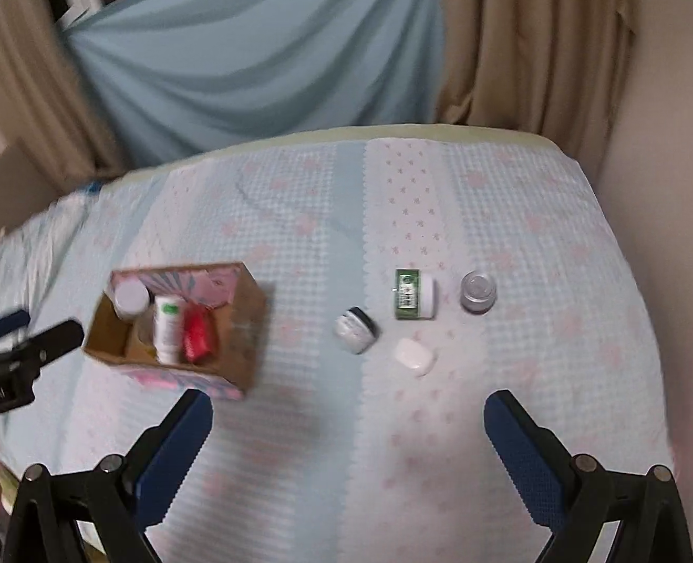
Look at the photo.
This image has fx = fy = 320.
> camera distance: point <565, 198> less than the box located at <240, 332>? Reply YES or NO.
NO
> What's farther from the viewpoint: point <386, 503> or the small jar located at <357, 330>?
small jar located at <357, 330>
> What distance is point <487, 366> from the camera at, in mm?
385
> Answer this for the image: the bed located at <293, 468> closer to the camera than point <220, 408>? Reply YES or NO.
YES
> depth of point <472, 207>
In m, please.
0.533
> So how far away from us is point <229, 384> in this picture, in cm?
37.7
